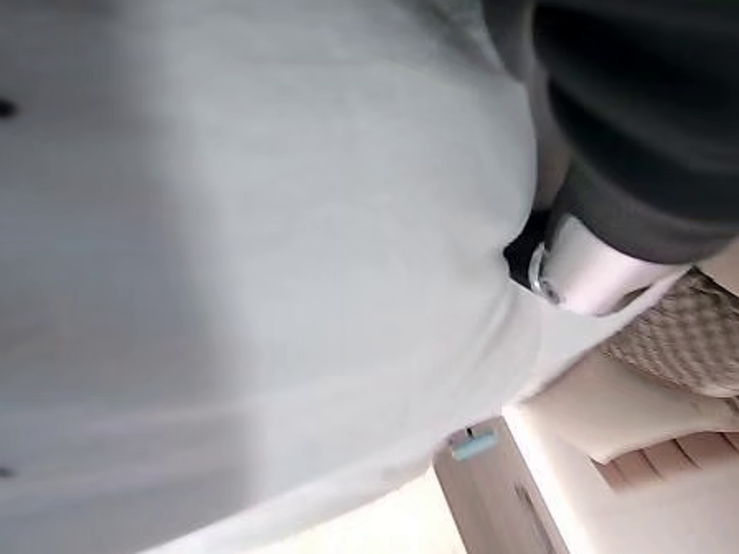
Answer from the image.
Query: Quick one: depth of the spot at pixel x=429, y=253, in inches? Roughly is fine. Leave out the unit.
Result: 5
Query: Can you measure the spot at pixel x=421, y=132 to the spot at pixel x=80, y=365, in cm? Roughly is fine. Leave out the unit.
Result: 8
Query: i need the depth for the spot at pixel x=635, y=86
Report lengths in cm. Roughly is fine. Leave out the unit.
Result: 7
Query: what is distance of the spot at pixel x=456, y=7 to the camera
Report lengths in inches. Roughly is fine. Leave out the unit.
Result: 5
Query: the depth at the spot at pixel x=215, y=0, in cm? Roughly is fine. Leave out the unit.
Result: 11
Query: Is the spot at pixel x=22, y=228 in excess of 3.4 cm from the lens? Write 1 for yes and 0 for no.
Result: 1
